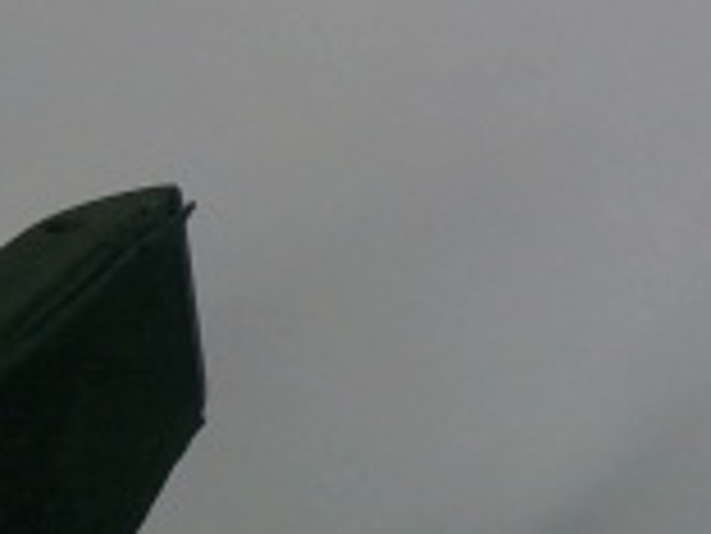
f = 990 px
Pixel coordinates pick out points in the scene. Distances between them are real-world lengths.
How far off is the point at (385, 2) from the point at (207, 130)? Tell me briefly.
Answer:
2.3 inches
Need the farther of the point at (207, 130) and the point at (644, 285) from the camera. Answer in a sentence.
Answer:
I think the point at (207, 130).
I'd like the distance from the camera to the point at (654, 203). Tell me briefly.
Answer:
7.8 inches from the camera.
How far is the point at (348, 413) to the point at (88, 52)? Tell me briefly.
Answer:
Around 4.7 inches, point to point.
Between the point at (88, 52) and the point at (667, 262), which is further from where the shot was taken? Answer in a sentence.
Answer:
The point at (88, 52) is further.
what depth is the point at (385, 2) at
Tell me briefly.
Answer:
9.8 inches or so.
